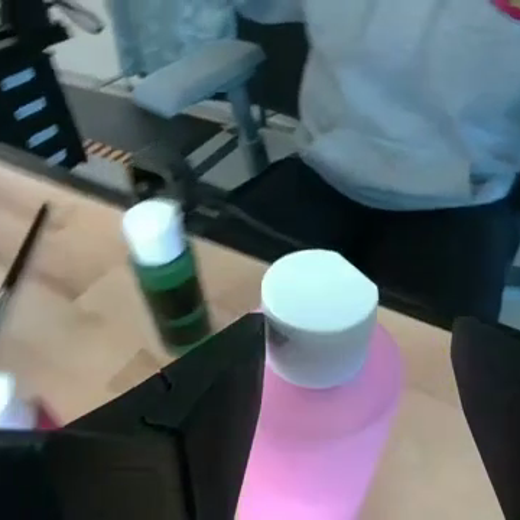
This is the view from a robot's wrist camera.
If the gripper were lined up over the green bottle at (169, 275) but meant to reach the white cap at (319, 301), which way should it shift in the image, left or right? Answer: right
When the wrist drifts right in the image from above the green bottle at (169, 275), is it going away from or toward the white cap at (319, 301)? Answer: toward
With equal real widths, which would appear narrower in the image: the white cap at (319, 301) or the green bottle at (169, 275)? Answer: the green bottle
